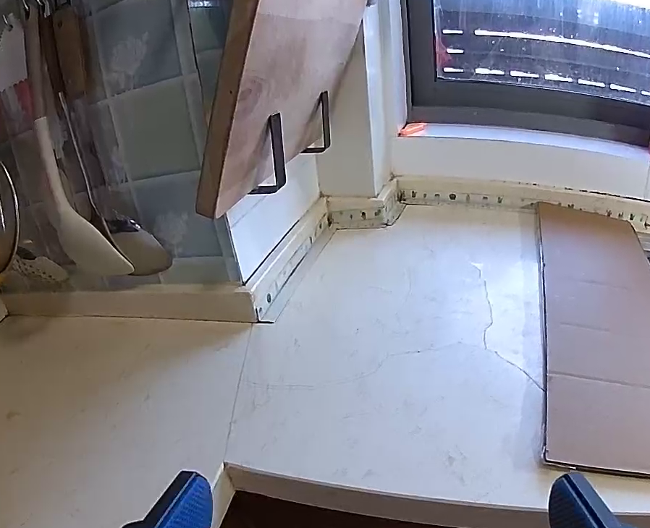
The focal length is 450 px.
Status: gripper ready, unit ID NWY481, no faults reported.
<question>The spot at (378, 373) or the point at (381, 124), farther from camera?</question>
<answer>the point at (381, 124)</answer>
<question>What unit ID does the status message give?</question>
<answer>NWY481</answer>
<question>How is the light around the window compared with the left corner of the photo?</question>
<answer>It is brighter near the window, while the left corner is more shadowed.</answer>
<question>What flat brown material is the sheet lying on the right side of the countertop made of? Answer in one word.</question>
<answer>Cardboard</answer>
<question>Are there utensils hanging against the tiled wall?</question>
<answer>Yes, on the left.</answer>
